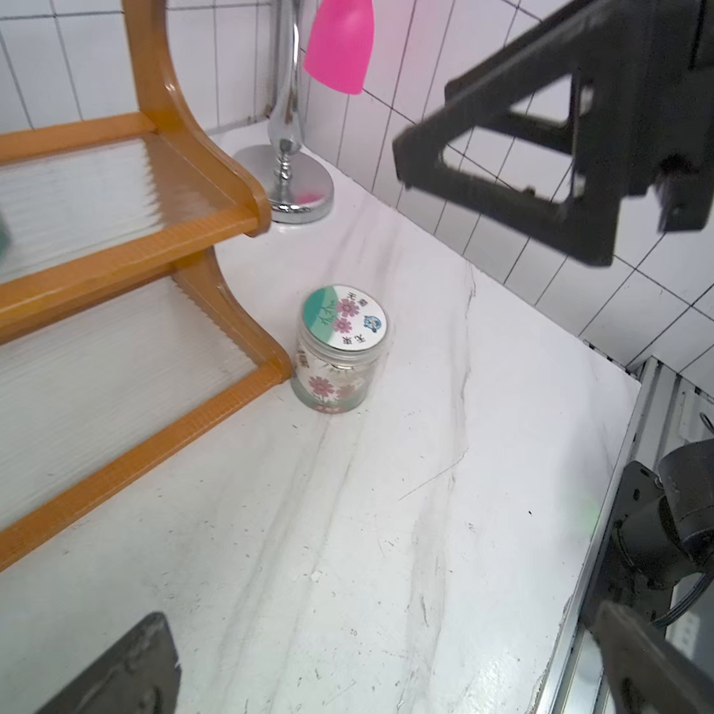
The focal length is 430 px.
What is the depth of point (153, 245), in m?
0.268
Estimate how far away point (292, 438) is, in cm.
38.9
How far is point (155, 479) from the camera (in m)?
0.337
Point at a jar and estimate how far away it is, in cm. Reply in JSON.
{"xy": [341, 327], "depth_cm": 36.3}
